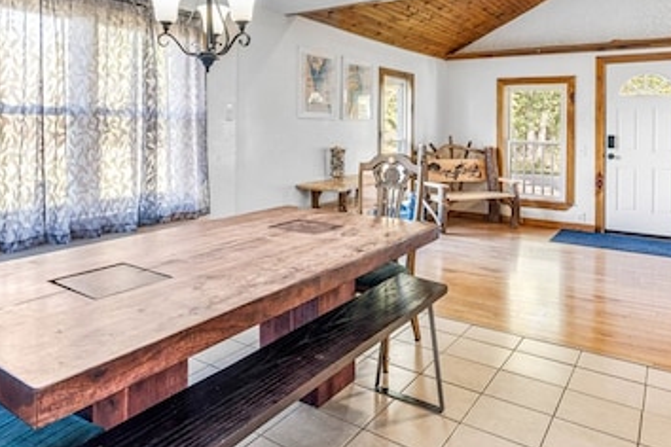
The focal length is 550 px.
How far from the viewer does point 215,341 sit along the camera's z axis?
4.56 feet

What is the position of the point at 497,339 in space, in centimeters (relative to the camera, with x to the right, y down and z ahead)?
(94, 68, 347)

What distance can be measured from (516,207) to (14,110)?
19.7ft

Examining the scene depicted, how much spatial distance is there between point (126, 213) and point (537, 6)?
584cm

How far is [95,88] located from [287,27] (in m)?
2.08

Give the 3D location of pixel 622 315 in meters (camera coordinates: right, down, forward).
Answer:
(1.89, 0.60, 3.99)

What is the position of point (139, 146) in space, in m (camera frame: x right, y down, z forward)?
(-1.17, -0.46, 3.11)

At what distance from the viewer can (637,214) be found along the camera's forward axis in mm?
6743

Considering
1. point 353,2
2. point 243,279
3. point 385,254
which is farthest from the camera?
point 353,2

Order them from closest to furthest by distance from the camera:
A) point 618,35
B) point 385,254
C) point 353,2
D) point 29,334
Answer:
1. point 29,334
2. point 385,254
3. point 353,2
4. point 618,35

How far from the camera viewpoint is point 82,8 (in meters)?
2.75

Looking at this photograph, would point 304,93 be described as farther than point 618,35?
No

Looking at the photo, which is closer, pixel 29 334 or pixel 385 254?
pixel 29 334

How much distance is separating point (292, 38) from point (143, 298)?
358 centimetres

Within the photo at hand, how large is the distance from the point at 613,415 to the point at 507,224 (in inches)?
194

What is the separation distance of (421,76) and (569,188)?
7.38 ft

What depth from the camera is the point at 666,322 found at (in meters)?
3.87

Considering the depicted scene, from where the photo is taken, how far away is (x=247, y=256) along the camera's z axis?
6.51 feet

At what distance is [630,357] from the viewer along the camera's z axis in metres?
3.29

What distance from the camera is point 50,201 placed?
267 cm

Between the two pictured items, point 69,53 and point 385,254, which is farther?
point 69,53

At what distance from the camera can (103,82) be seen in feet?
9.51

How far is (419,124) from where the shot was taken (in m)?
7.10
